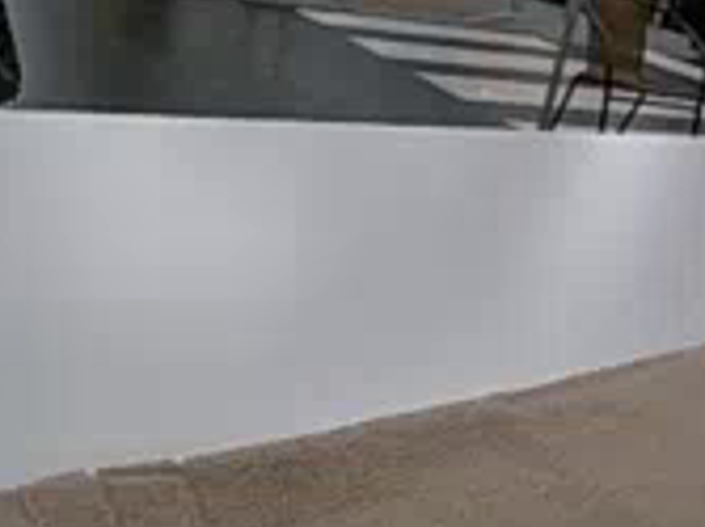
> Which one's nearer, the spot at pixel (289, 271) or the spot at pixel (196, 162)?
the spot at pixel (289, 271)
> Which one's nearer, the spot at pixel (259, 196) or the spot at pixel (263, 263)?
the spot at pixel (263, 263)
> Which one's nearer, the spot at pixel (365, 432) or the spot at pixel (466, 335)?
the spot at pixel (365, 432)
